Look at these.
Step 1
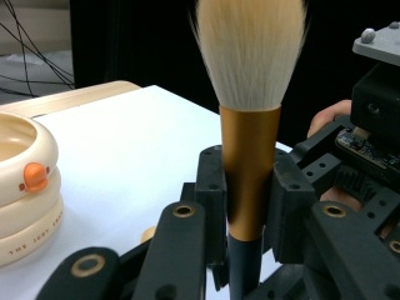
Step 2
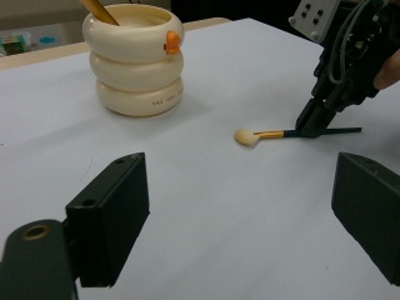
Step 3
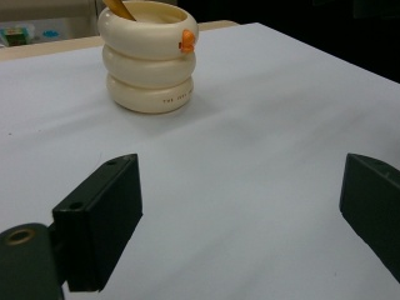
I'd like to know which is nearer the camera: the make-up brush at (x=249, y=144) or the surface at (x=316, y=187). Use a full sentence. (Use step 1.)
Of the make-up brush at (x=249, y=144) and the surface at (x=316, y=187), the lower depth value goes to the make-up brush at (x=249, y=144).

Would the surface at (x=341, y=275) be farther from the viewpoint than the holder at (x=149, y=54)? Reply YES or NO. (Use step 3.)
NO

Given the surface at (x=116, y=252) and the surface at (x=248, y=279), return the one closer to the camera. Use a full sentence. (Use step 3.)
Of the surface at (x=116, y=252) and the surface at (x=248, y=279), the lower depth value goes to the surface at (x=116, y=252).

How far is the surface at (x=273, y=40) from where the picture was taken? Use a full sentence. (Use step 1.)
The surface at (x=273, y=40) sits 6.3 centimetres from the camera.

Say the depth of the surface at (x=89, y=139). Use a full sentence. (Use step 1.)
The camera sees the surface at (x=89, y=139) at a depth of 40.9 centimetres.

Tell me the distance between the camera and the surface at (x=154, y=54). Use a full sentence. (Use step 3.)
Measured from the camera, the surface at (x=154, y=54) is 26.7 centimetres away.

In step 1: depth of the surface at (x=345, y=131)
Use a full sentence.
The distance between the lens and the surface at (x=345, y=131) is 15.2 centimetres.

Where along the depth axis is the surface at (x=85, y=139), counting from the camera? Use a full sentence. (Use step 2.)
The photo places the surface at (x=85, y=139) at a depth of 28.7 centimetres.

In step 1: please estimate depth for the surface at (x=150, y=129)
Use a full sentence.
The estimated depth of the surface at (x=150, y=129) from the camera is 46.5 centimetres.

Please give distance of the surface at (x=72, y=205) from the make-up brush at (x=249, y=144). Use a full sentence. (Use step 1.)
The make-up brush at (x=249, y=144) lies at a distance from the surface at (x=72, y=205) of about 27.6 centimetres.

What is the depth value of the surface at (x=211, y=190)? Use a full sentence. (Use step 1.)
The depth of the surface at (x=211, y=190) is 7.5 centimetres.

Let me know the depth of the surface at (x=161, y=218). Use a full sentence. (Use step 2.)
Measured from the camera, the surface at (x=161, y=218) is 21.9 centimetres away.

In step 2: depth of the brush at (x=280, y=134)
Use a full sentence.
The brush at (x=280, y=134) lies at roughly 30.4 centimetres from the camera.

